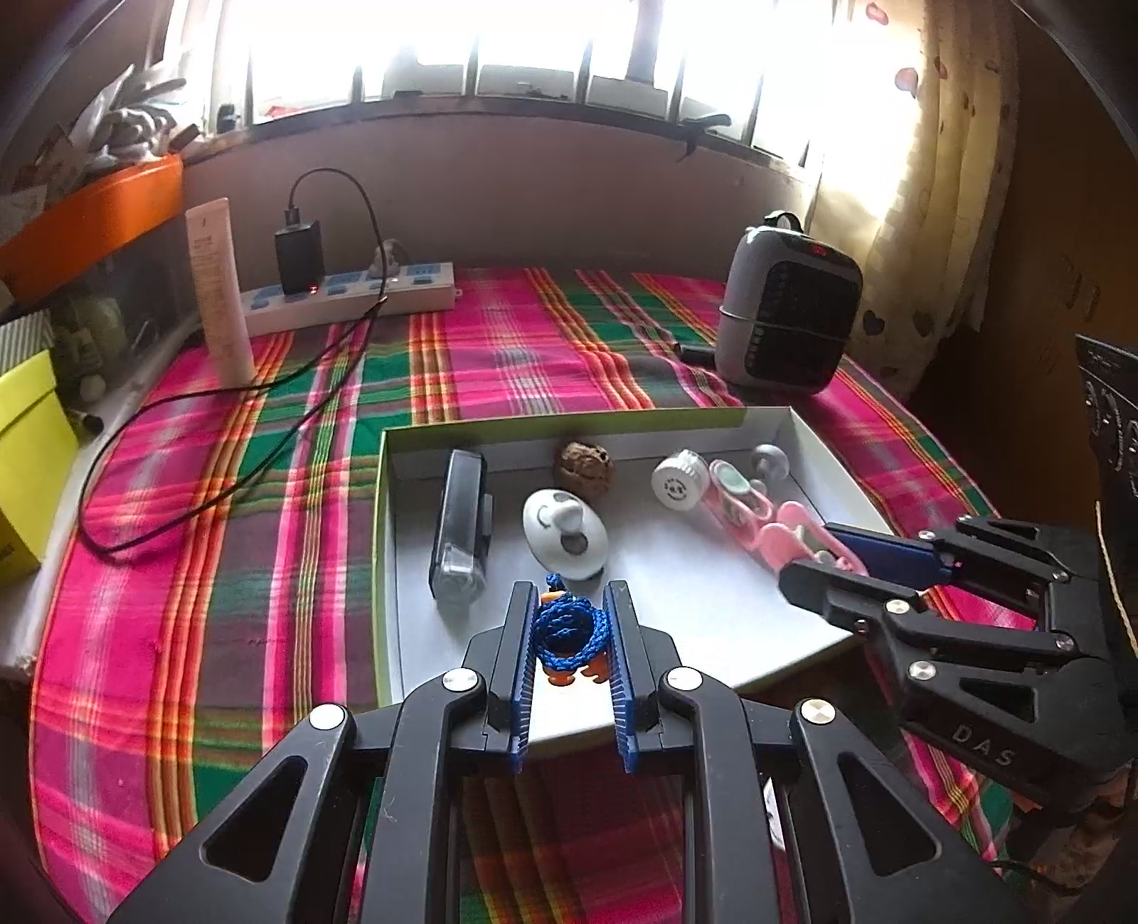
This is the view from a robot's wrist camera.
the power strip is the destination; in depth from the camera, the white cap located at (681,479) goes farther
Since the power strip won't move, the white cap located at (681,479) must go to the left in the image to meet it.
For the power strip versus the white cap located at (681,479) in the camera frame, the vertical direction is up.
